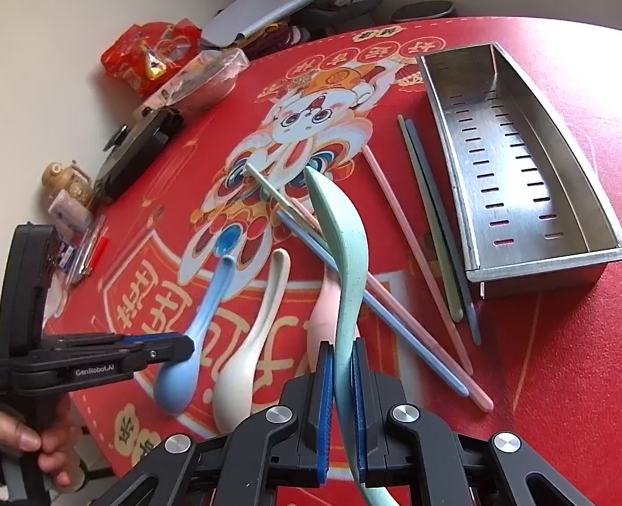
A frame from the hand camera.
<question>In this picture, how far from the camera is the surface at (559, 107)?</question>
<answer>about 22.0 cm</answer>
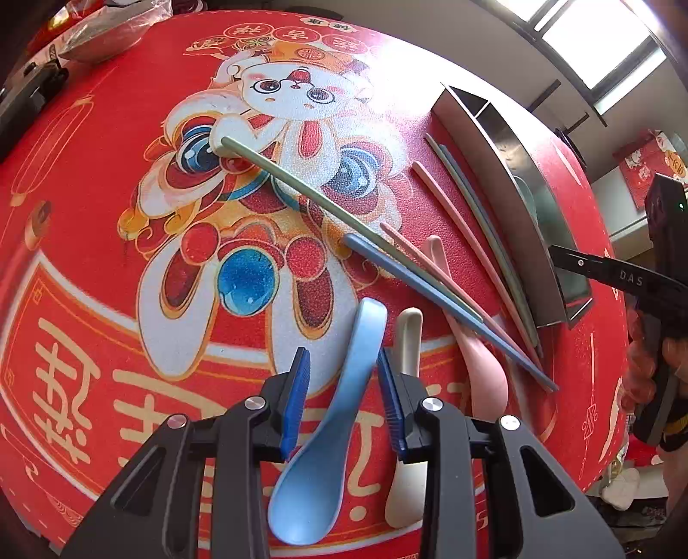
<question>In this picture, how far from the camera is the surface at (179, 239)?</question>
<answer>about 13.5 cm</answer>
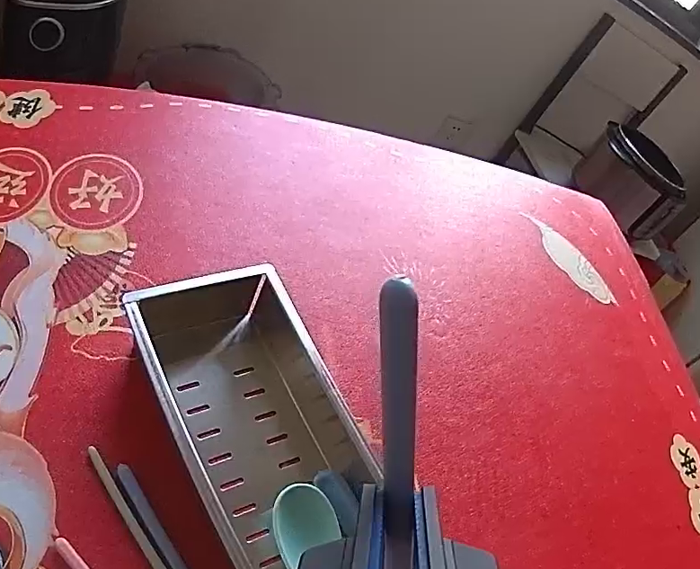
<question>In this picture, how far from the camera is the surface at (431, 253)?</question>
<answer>about 47.4 cm</answer>
